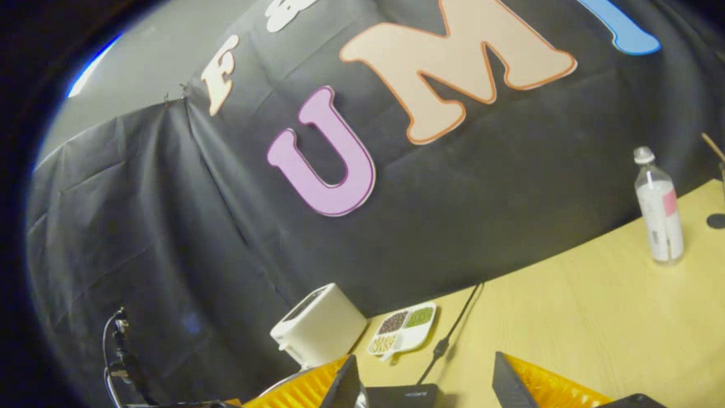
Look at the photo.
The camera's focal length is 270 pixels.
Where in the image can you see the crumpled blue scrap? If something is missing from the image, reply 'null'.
null
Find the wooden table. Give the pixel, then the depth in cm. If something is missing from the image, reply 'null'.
(620, 331), 16.5 cm
